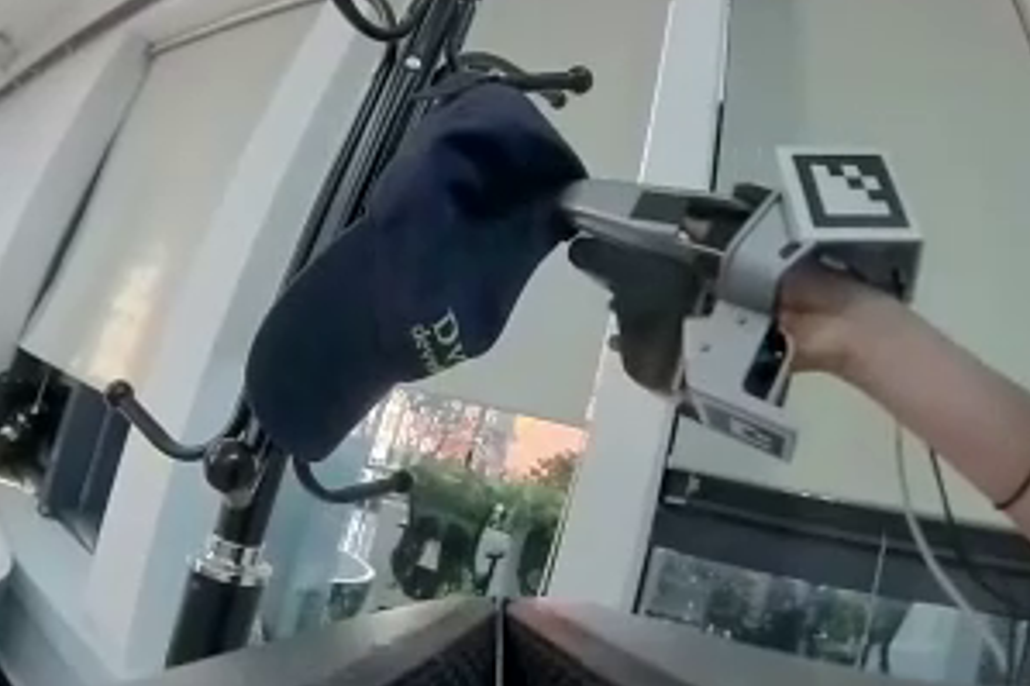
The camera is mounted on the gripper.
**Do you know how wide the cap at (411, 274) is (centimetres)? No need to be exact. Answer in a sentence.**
A grasp on the cap at (411, 274) requires a jaw opening of about 11 cm.

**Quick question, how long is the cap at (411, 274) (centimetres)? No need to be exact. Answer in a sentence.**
Along its longest axis, the cap at (411, 274) measures 25 cm.

